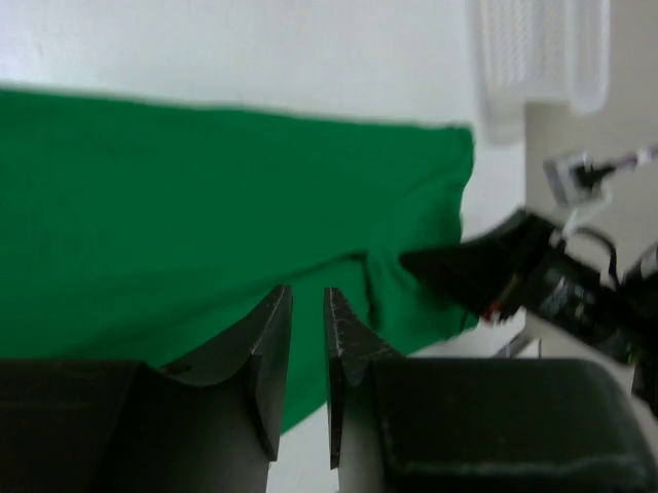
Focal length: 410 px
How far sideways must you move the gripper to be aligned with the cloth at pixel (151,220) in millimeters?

Left by 80mm.

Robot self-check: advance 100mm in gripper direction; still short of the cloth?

No.

